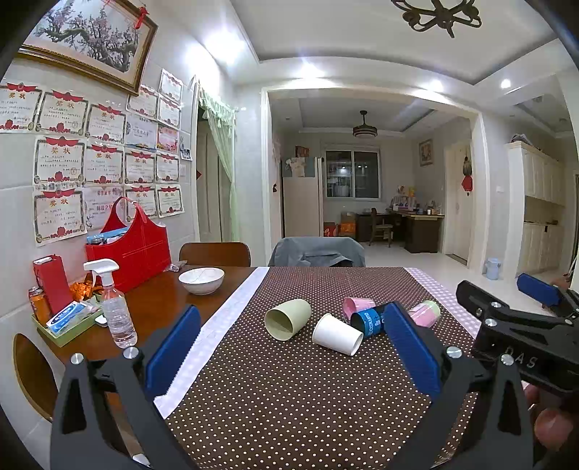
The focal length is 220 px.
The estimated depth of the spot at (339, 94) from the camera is 2.32 metres.
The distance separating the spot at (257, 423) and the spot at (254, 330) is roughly 0.27 metres.
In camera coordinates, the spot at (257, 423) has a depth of 0.24 metres.
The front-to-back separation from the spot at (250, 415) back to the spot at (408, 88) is 1.78 metres.
